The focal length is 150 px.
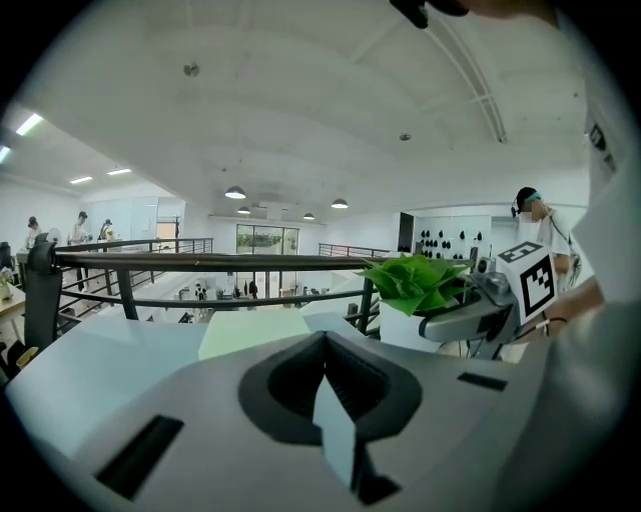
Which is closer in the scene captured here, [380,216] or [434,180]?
[434,180]

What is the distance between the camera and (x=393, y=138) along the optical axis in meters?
2.682

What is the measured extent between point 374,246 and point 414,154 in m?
3.207

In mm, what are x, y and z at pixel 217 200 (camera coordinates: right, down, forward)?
(-4410, -2441, 5548)

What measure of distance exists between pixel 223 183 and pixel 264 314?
631.1 centimetres

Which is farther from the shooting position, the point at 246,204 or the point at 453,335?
the point at 246,204

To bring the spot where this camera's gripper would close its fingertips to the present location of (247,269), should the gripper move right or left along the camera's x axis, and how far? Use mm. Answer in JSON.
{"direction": "left", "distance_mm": 340}

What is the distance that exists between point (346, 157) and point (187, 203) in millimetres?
5072

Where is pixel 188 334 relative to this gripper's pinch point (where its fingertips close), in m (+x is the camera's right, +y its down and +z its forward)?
(-0.483, 0.227, 0.296)

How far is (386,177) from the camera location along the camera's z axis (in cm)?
414.1

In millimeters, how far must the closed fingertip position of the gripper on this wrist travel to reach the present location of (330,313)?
670

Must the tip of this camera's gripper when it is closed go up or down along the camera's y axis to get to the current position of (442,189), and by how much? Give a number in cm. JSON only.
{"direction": "up", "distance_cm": 163.7}

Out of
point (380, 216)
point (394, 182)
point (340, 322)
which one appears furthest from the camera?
point (380, 216)

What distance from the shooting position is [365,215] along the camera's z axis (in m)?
5.635

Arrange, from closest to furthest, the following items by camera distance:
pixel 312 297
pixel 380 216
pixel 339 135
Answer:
pixel 312 297
pixel 339 135
pixel 380 216

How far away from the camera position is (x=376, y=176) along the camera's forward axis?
14.609ft

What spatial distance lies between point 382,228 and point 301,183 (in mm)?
3343

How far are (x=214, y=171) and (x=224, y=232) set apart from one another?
3063 millimetres

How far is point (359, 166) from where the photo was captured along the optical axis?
4.040 metres

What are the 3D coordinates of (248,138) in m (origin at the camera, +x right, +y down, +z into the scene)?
(-1.741, -2.899, 2.914)

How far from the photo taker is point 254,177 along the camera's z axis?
186.50 inches

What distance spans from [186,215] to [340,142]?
5000 millimetres

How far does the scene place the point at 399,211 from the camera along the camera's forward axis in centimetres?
402.8

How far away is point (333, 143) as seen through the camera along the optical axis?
316.6 centimetres

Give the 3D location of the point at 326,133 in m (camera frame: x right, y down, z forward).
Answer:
(0.126, -2.802, 2.850)

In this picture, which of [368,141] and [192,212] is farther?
[192,212]

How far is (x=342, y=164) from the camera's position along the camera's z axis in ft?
13.196
